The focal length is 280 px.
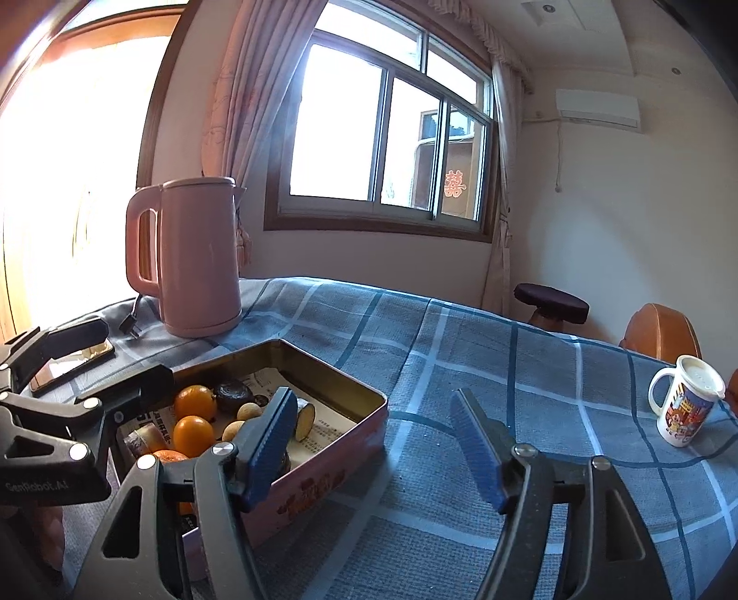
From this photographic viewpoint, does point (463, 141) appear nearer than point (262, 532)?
No

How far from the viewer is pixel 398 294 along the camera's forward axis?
42.4 centimetres

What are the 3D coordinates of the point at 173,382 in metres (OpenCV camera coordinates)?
(-0.170, 0.055, 0.194)

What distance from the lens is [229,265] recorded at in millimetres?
375

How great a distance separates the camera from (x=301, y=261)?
4.004 feet

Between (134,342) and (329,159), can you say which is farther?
(329,159)

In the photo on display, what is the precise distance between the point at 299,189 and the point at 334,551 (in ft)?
4.335

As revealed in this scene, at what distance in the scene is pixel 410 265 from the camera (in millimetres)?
1660

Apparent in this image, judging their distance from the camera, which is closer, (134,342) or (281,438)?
(281,438)

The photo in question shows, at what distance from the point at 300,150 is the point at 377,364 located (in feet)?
3.868

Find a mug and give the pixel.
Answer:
(684,404)

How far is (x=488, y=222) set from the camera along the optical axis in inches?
81.14

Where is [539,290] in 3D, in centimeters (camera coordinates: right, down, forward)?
(123.2, -20.7, 182.4)

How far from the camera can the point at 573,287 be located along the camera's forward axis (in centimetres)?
190.3

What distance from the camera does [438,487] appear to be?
0.177m

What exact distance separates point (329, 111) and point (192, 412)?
1421 mm

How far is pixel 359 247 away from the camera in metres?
1.391

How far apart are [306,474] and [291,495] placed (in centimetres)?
1.6
